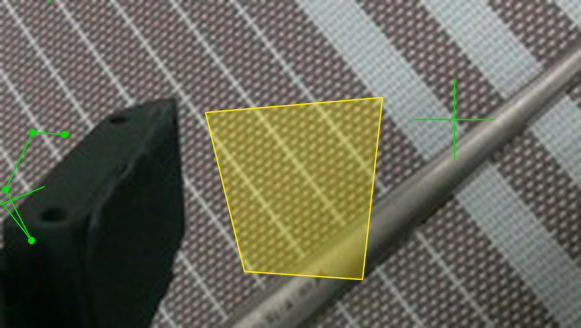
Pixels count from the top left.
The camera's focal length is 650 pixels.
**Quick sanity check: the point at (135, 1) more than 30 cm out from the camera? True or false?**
false

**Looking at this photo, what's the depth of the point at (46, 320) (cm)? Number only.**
7

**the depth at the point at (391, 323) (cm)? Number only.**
16

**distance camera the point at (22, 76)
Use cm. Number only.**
19

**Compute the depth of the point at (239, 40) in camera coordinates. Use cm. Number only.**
17

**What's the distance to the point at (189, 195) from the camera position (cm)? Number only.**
18

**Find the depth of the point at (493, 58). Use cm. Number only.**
15

